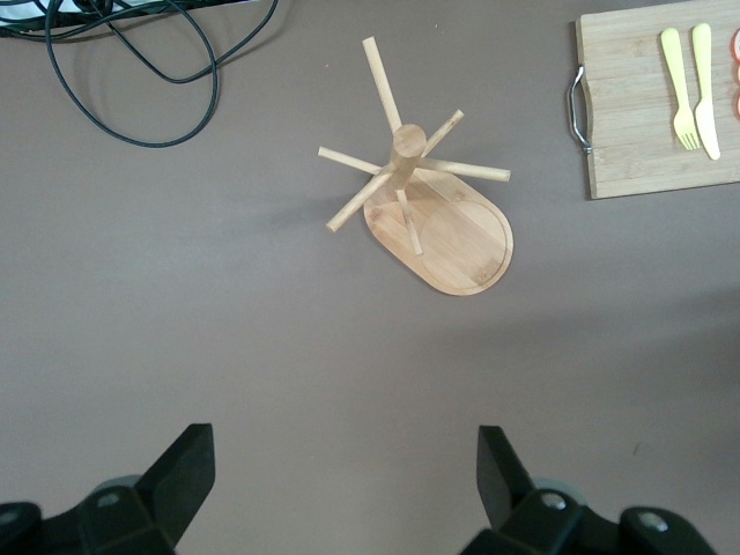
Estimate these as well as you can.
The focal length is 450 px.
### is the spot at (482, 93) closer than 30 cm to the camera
No.

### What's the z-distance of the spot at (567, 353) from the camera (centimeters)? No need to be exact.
Around 63 cm.

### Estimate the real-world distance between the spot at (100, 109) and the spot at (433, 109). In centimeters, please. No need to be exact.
I'd say 45 cm.

